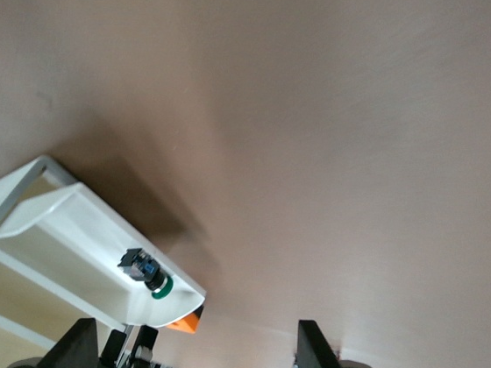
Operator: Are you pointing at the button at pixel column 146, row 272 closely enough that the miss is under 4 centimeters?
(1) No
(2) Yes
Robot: (1) No
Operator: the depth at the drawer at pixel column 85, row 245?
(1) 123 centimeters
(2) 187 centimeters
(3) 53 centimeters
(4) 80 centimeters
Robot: (3) 53 centimeters
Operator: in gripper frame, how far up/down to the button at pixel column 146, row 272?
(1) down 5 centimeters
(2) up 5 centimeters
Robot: (1) down 5 centimeters
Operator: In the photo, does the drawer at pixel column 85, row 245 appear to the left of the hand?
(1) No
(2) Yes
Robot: (2) Yes
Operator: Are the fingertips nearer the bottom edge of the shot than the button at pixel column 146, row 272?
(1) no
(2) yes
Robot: (2) yes
